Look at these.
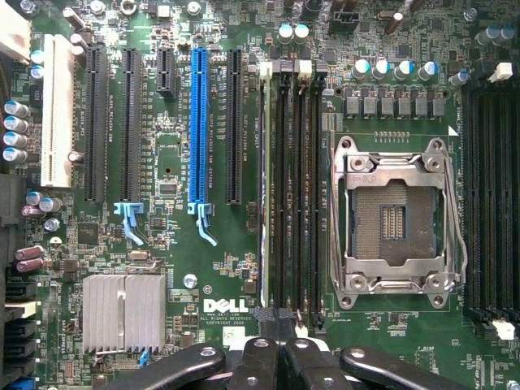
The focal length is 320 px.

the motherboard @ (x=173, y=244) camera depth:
7.6 inches
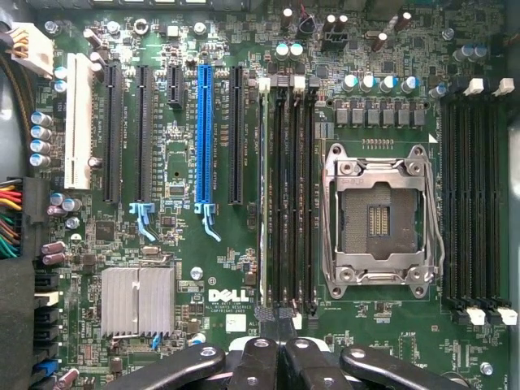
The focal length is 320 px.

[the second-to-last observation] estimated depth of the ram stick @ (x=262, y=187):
7.5 inches
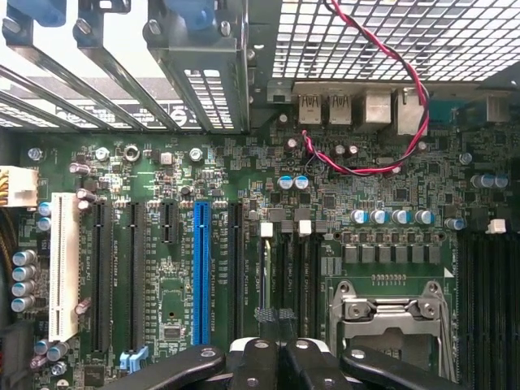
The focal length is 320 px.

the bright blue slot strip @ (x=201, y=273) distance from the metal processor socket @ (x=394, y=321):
4.8 inches
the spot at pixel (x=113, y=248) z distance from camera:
7.8 inches
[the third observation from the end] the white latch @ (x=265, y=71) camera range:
7.0 inches
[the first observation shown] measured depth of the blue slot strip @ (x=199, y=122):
7.4 inches
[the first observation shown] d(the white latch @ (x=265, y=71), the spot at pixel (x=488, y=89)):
5.3 inches
